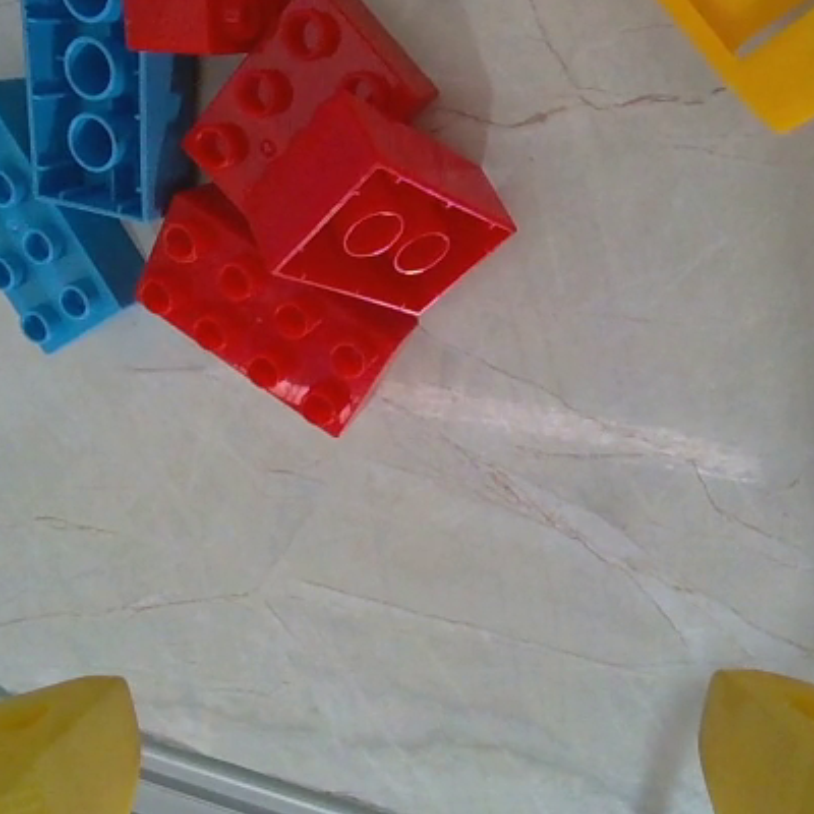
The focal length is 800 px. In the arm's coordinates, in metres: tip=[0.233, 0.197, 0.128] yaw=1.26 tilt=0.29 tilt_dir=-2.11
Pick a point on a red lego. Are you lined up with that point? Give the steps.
Red lego: pixel (324, 49)
Where the gripper would land: (547, 376)
Offset right in the image ≈ -0.045 m
Offset up in the image ≈ 0.075 m
Image right, in the arm's axes = (cos(yaw), sin(yaw)) = (cos(1.26), sin(1.26)) = (0.306, 0.952)
Image up, in the arm's axes = (-sin(yaw), cos(yaw)) = (-0.952, 0.306)
Move = offset right × image right + offset up × image up = -0.045 × (0.306, 0.952) + 0.075 × (-0.952, 0.306) = (-0.085, -0.020) m
Goal = tip + move = (0.233, 0.197) + (-0.085, -0.020) = (0.148, 0.177) m
Distance to move = √((-0.085)² + (-0.020)²) = 0.087 m
Lined up (within 0.02 m)? 0.087 ≥ 0.02, so no
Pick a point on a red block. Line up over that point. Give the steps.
Red block: pixel (316, 349)
Where the gripper would land: (547, 376)
Offset right in the image ≈ -0.053 m
Offset up in the image ≈ 0.009 m
Image right, in the arm's axes = (cos(yaw), sin(yaw)) = (cos(1.26), sin(1.26)) = (0.306, 0.952)
Image up, in the arm's axes = (-sin(yaw), cos(yaw)) = (-0.952, 0.306)
Move = offset right × image right + offset up × image up = -0.053 × (0.306, 0.952) + 0.009 × (-0.952, 0.306) = (-0.025, -0.048) m
Goal = tip + move = (0.233, 0.197) + (-0.025, -0.048) = (0.208, 0.149) m
Distance to move = √((-0.025)² + (-0.048)²) = 0.054 m
Lined up before the move (within 0.02 m)? 0.054 ≥ 0.02, so no
